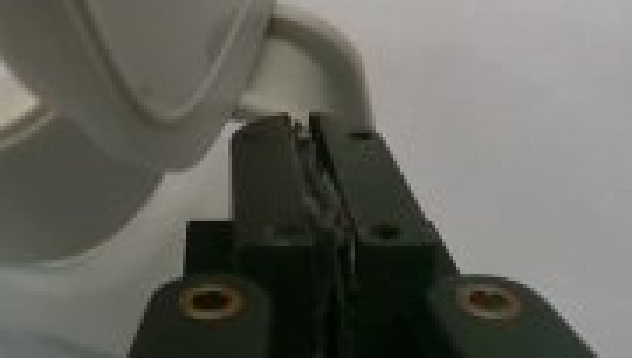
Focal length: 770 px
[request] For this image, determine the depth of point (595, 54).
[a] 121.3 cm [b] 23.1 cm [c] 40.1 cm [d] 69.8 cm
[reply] b
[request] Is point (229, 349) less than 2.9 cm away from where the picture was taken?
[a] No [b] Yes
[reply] a
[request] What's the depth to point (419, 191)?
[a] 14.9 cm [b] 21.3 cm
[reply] b
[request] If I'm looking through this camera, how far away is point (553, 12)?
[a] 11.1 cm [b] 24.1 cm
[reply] b
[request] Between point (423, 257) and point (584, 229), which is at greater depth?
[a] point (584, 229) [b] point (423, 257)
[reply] a
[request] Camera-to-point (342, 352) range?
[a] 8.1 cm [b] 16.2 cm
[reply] a
